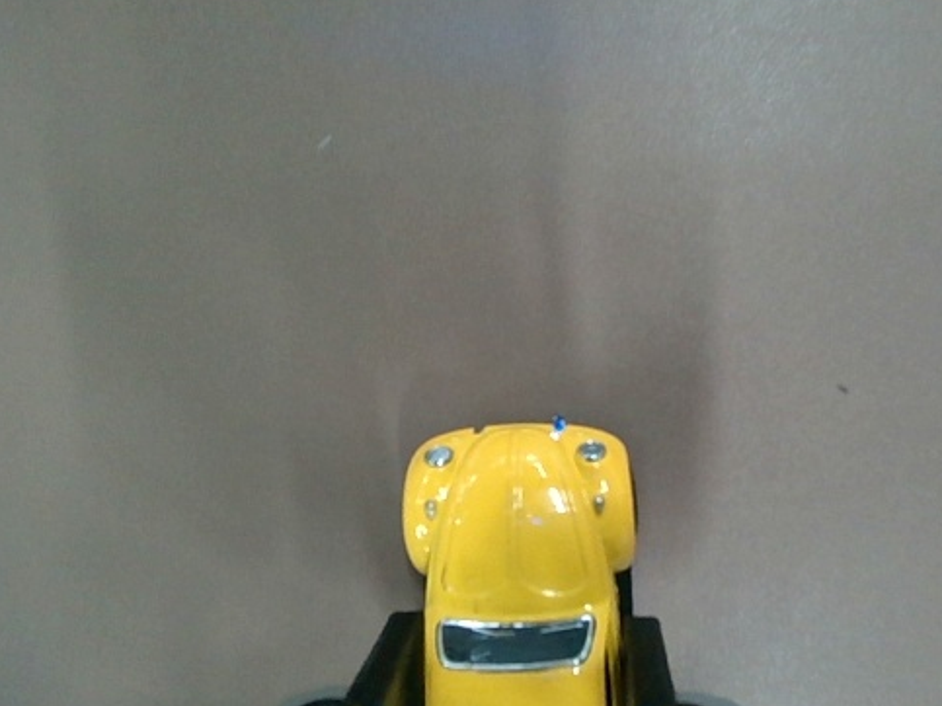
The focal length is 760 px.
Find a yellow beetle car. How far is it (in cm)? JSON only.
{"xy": [519, 511], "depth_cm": 14.0}
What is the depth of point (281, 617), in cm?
17.4
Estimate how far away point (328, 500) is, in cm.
17.1
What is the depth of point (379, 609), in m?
0.173
